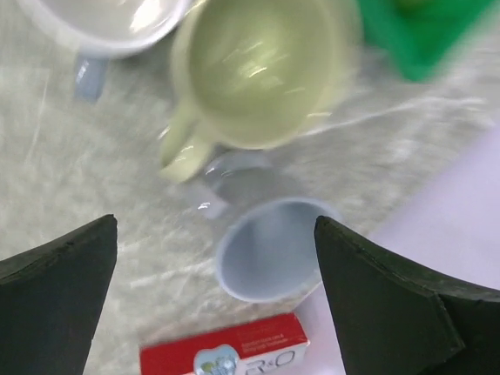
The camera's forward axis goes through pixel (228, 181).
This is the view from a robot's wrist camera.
**hey, could you tell me where the pale mug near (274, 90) is compared to the gripper's fingertips? i'd like x, y, z in centimeters, with the camera's axes being x right, y down, z forward.**
3.3, -7.3, 5.6

**Express the location of the handle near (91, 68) relative to the camera as a 3D vector in centimeters, with the axes being x right, y down, z forward.**
-6.4, -5.3, 15.9

